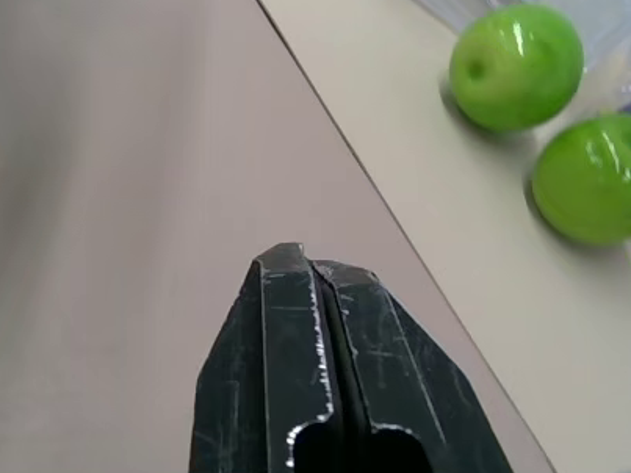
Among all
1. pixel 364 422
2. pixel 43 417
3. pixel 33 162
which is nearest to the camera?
pixel 364 422

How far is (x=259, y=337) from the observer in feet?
0.228

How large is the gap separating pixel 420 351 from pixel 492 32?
343mm

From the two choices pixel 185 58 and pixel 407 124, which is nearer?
pixel 185 58

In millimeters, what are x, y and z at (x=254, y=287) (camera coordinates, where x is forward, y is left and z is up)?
(78, 8, -6)

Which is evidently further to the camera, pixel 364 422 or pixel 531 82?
pixel 531 82

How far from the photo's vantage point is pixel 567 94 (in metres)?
0.382

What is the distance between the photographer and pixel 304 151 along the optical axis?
32.2cm

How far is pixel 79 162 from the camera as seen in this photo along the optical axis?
9.57 inches

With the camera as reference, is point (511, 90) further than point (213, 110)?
Yes

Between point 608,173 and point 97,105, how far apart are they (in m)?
0.275

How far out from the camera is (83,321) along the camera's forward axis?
0.680 ft

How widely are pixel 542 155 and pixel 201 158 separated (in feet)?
0.728

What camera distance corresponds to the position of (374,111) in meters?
0.369

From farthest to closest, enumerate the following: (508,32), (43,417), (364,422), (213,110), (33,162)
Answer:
1. (508,32)
2. (213,110)
3. (33,162)
4. (43,417)
5. (364,422)

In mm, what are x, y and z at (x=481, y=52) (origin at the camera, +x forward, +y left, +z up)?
(379, -99, 110)

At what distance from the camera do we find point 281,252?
3.33 inches

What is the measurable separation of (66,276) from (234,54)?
0.172 m

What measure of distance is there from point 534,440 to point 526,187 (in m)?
0.177

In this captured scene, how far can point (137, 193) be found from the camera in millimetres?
250

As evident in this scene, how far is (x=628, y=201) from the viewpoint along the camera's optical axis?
1.168ft

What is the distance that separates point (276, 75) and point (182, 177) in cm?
10.6

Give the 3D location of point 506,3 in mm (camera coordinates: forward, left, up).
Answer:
(432, -130, 159)
